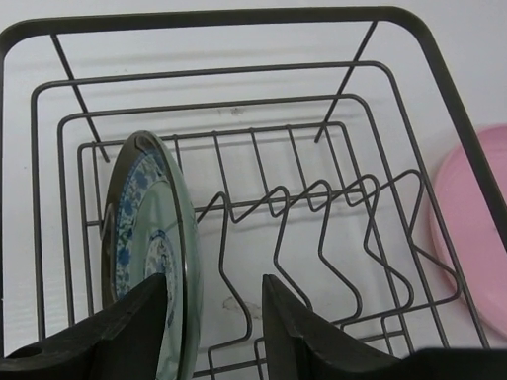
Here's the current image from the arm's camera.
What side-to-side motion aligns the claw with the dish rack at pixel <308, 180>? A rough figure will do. Approximately 3 in right.
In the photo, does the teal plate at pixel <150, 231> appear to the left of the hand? Yes.
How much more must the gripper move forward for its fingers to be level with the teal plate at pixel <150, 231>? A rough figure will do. Roughly 2 in ahead of the tips.
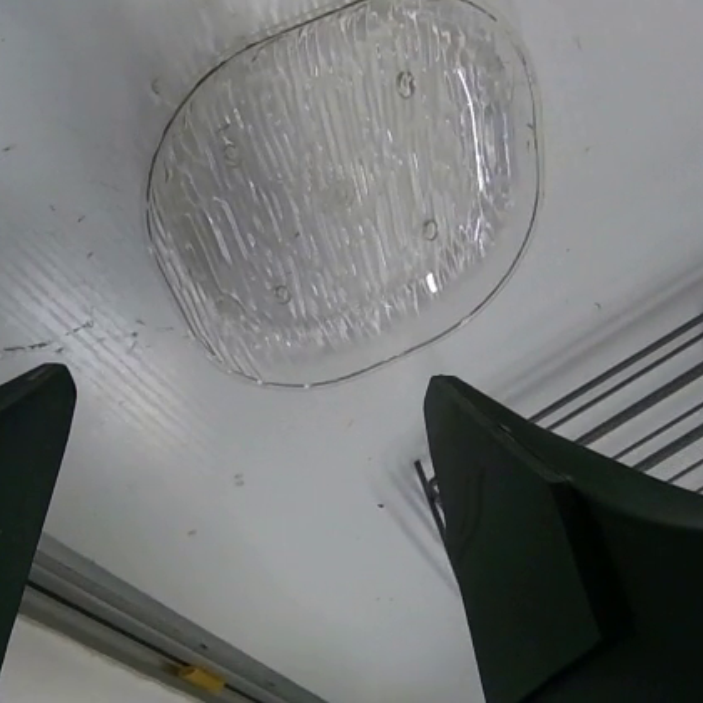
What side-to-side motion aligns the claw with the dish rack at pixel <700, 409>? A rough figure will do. Approximately 11 in right.
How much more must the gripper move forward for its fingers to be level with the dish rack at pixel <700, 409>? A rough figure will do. Roughly 5 in ahead of the tips.
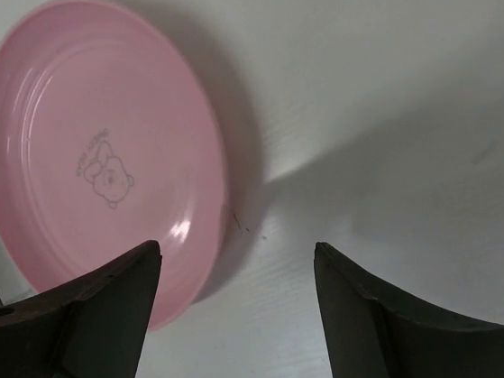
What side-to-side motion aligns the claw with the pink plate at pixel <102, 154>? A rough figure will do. Approximately 4 in left.
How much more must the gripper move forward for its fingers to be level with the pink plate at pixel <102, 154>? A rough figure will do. Roughly 4 in ahead of the tips.
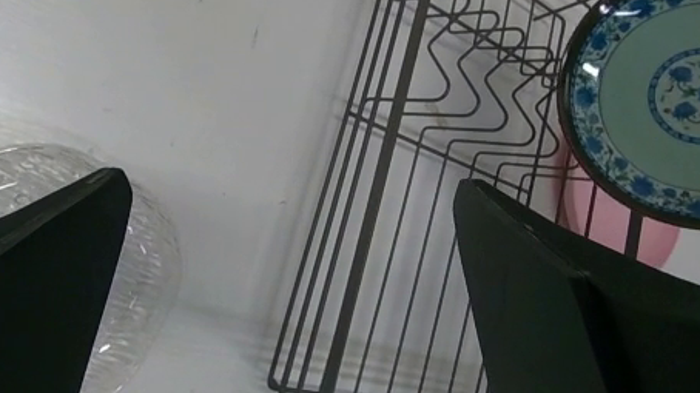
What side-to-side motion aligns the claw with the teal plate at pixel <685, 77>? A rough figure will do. Approximately 8 in right.
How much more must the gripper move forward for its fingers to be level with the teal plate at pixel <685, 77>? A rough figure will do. Roughly 6 in ahead of the tips.
